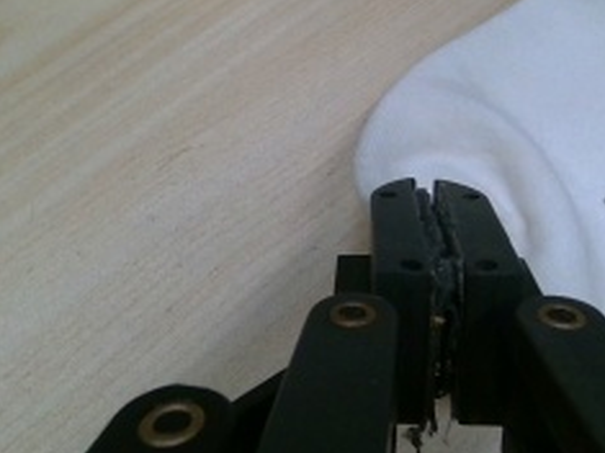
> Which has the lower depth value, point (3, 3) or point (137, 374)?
Point (137, 374)
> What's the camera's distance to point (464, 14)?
6.1 in
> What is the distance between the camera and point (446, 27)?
6.0 in
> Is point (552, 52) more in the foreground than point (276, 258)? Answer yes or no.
No
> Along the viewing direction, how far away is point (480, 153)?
4.6 in
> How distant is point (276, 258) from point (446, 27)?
3.3 in
